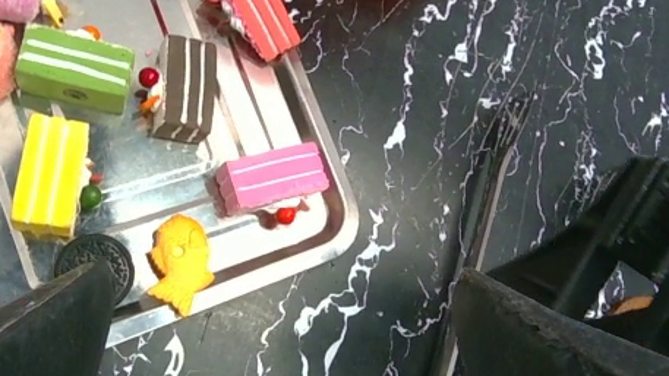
How long is the small colourful block sweets at (73, 67) in reality?
Answer:
6.4 cm
Before the grasp: does the small colourful block sweets at (73, 67) fit within a 10 cm grip aperture?
Answer:
Yes
the small colourful block sweets at (73, 67) vs the rectangular silver metal tray at (327, 202), which is further away
Answer:
The rectangular silver metal tray
